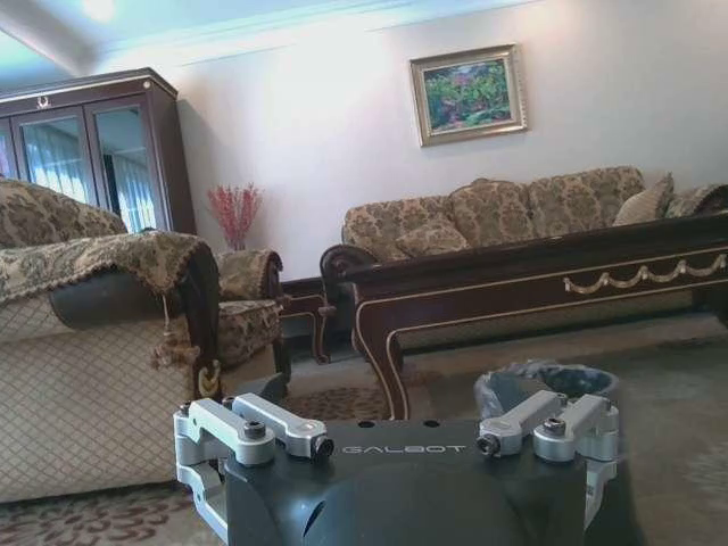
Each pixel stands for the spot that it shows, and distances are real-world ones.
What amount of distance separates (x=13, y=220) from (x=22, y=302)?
558 millimetres

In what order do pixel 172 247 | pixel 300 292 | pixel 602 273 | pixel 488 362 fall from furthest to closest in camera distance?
pixel 300 292, pixel 488 362, pixel 602 273, pixel 172 247

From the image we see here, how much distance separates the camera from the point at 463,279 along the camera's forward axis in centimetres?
128.0

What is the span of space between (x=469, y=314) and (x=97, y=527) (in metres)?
1.061

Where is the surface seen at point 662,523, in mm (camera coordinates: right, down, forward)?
(494, 407, 742)

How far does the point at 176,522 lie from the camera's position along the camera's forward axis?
0.997 meters

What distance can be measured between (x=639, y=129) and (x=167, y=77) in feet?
11.652

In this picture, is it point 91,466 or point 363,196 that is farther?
point 363,196

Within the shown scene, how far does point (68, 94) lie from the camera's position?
2995mm

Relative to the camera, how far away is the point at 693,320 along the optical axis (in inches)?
88.23

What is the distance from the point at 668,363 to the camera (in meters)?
1.601

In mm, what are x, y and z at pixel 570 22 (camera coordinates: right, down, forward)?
(1506, -1903, 3276)

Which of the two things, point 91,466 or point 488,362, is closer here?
point 91,466

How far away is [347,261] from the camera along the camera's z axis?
7.947ft

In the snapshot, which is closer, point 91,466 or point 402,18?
point 91,466

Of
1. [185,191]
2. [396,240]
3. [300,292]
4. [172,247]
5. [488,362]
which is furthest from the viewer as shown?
[185,191]

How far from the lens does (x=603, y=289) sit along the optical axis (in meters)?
1.272

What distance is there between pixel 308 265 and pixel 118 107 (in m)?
1.669

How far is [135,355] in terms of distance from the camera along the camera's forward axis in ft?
3.583

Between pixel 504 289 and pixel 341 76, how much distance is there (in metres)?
2.648

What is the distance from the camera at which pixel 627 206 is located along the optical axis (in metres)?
2.780

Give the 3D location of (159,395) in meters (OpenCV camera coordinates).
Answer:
(-0.510, 0.285, 1.101)

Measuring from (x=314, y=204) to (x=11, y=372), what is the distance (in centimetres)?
245.7
